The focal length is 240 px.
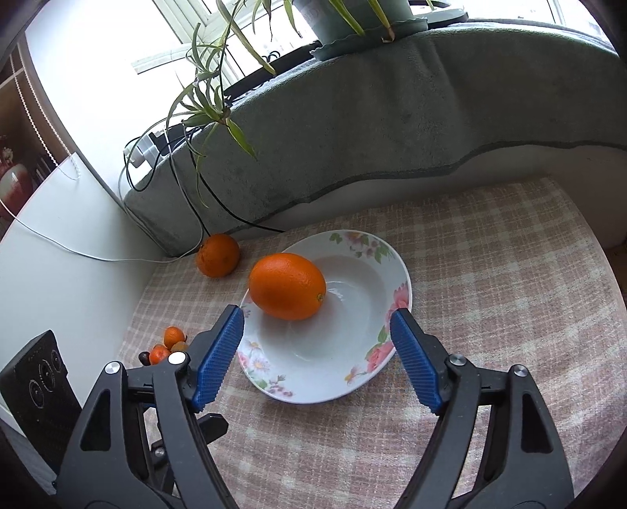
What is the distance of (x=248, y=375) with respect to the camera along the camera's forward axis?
190 millimetres

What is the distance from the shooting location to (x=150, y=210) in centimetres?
44.0

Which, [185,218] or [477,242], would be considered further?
[185,218]

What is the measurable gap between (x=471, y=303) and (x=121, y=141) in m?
0.771

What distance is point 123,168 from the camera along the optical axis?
440 mm

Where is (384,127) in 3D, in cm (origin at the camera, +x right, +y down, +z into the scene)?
(7.3, -12.6, 22.4)

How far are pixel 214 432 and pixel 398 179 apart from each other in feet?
1.020

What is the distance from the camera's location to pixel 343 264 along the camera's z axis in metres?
0.253

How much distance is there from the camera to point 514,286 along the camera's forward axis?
0.519ft

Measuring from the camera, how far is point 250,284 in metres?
0.221

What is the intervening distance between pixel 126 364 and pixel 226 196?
15.89 inches

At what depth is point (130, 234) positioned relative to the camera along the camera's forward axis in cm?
47.9

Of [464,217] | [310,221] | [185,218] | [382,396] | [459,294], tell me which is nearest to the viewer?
[382,396]

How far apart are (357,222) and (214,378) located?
0.881 feet

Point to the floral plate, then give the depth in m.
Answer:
(396,282), 0.194 m

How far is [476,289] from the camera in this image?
0.178 meters

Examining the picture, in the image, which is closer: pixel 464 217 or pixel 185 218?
pixel 464 217

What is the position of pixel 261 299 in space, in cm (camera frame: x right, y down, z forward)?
(-4.7, 4.6, 20.8)
